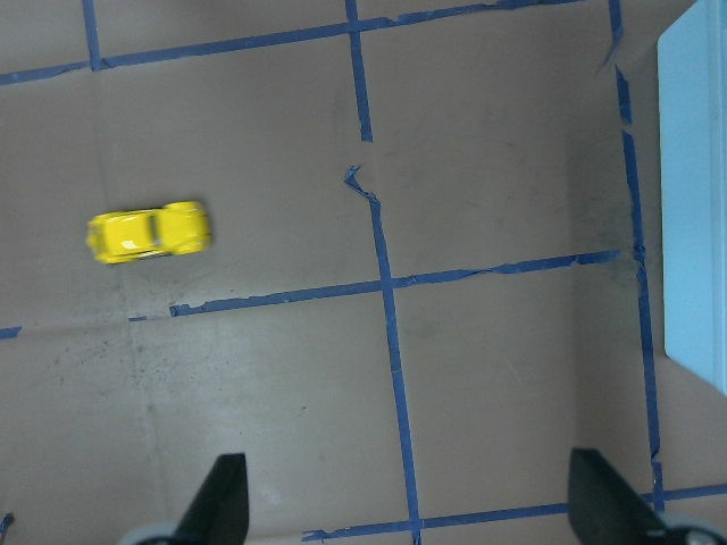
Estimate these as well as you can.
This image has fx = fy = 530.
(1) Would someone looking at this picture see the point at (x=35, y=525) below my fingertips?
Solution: yes
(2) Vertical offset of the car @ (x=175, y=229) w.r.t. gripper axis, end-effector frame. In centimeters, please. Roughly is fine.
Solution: up: 7
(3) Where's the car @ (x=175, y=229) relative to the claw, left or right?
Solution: left
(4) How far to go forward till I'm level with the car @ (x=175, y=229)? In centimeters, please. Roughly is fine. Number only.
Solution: 34
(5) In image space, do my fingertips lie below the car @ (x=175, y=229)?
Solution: yes
